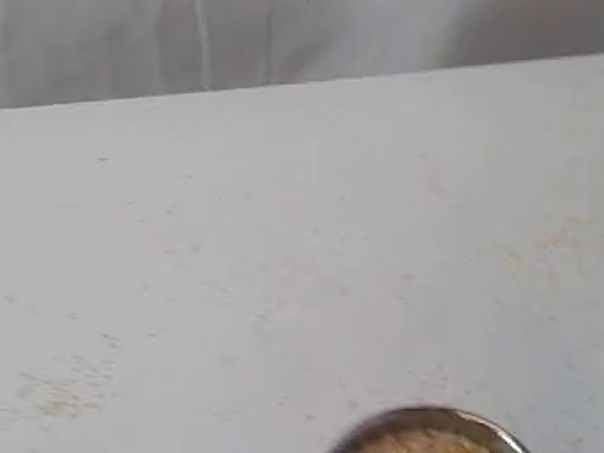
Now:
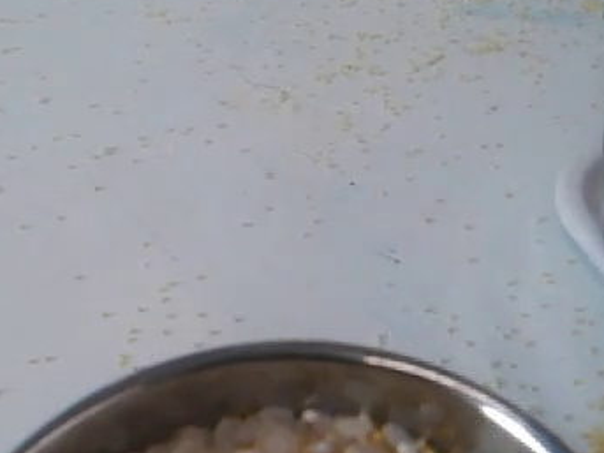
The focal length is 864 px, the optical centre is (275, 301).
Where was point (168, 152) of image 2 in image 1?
[441, 281]
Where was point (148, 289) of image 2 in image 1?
[432, 361]
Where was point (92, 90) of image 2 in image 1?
[395, 233]
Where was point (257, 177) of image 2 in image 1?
[495, 304]
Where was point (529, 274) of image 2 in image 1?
out of view
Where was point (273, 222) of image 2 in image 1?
[503, 334]
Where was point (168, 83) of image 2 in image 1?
[441, 235]
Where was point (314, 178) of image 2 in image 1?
[529, 310]
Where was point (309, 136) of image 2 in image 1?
[527, 283]
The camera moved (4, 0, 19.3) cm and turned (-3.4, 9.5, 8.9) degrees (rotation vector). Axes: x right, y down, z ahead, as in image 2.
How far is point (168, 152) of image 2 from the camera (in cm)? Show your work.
Match in image 1: (441, 281)
Lens distortion: small
With the camera's turn undone = (441, 281) rotated by (3.4, -9.5, -8.9) degrees = (288, 216)
Parallax in x = 288 − 168 = 120 px
Pixels from centre = 288 − 275 = 13 px
Depth = (focal length × move right − pixels from centre × move ahead) / parallax = (864 × 4 − 13 × 19.3) / 120 = (3456 − 250.9) / 120 = 3205.1 / 120 = 26.7 cm
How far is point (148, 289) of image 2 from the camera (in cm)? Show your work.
Match in image 1: (432, 361)
Lens distortion: small
With the camera's turn undone = (432, 361) rotated by (3.4, -9.5, -8.9) degrees = (291, 296)
Parallax in x = 291 − 148 = 143 px
Pixels from centre = 291 − 275 = 16 px
Depth = (focal length × move right − pixels from centre × move ahead) / parallax = (864 × 4 − 16 × 19.3) / 143 = (3456 − 308.8) / 143 = 3147.2 / 143 = 22.0 cm
